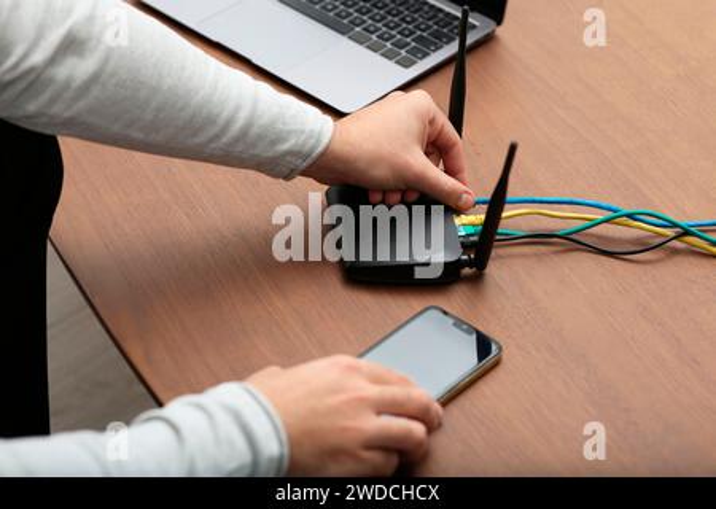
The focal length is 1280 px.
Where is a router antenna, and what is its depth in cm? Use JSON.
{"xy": [460, 77], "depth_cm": 123.7}
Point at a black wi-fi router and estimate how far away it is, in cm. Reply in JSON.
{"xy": [403, 242], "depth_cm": 118.5}
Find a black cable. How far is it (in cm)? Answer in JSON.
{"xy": [583, 244], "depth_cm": 121.5}
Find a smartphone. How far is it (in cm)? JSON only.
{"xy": [436, 352], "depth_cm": 112.7}
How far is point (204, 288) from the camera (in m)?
1.175
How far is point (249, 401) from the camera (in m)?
1.036
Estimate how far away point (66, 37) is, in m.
1.111
